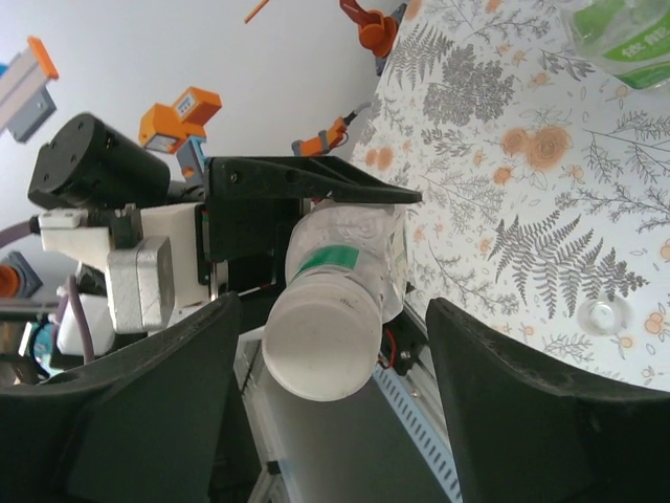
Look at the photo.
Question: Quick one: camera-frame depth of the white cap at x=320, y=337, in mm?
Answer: 135 mm

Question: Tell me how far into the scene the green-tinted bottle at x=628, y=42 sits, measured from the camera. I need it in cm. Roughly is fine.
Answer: 28 cm

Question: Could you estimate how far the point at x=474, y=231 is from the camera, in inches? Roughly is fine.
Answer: 19 in

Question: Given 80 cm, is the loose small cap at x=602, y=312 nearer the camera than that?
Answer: Yes

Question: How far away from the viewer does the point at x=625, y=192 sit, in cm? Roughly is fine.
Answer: 35 cm

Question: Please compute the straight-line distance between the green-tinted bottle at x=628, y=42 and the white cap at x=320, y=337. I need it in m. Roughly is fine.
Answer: 0.30 m

